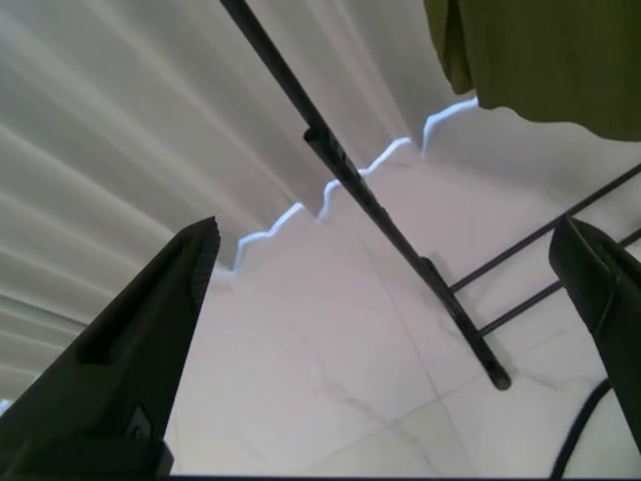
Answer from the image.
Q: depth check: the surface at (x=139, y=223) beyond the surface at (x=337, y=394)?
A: yes
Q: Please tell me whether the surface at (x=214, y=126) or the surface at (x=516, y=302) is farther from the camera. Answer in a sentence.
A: The surface at (x=214, y=126) sits farther back.
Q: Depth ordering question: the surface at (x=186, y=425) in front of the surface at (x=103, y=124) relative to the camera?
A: no
